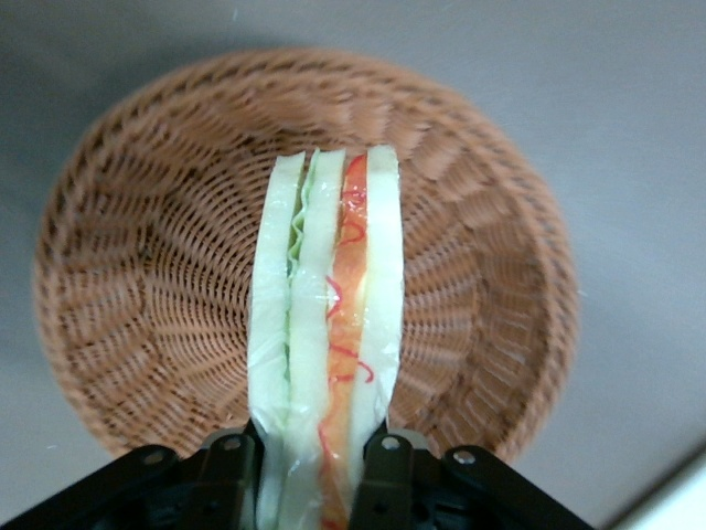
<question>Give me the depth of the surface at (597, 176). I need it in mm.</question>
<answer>About 253 millimetres from the camera.</answer>
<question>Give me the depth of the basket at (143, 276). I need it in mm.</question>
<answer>About 258 millimetres from the camera.</answer>
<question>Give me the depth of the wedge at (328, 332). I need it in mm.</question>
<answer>About 123 millimetres from the camera.</answer>
